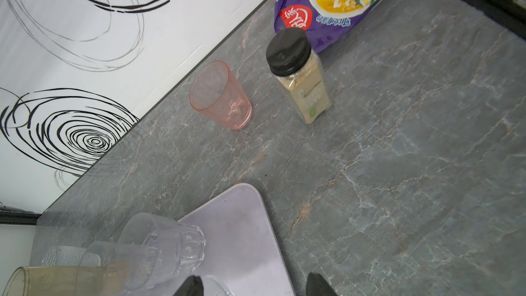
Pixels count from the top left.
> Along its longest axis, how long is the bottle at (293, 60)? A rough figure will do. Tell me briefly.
10 cm, roughly.
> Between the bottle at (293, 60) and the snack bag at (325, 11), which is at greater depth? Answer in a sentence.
The snack bag lies farther out.
